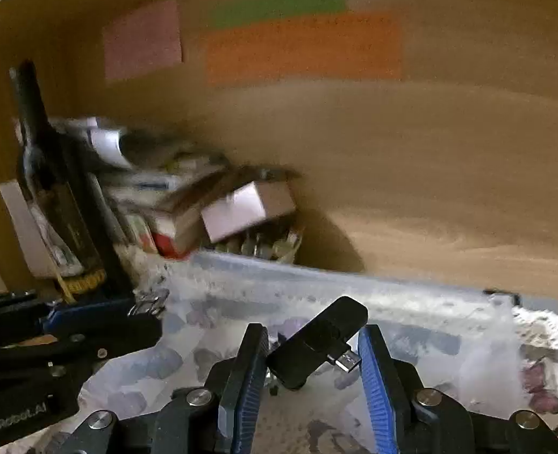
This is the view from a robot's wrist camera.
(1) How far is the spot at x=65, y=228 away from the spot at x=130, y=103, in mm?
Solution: It's about 207 millimeters.
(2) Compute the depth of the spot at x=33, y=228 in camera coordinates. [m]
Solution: Somewhere near 0.354 meters.
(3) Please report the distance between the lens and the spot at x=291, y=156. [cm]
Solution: About 34.4 centimeters.
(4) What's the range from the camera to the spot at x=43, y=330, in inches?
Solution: It's 5.3 inches away.
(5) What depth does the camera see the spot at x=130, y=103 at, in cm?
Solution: Roughly 39.8 centimeters.
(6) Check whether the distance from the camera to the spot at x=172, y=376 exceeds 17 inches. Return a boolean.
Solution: false
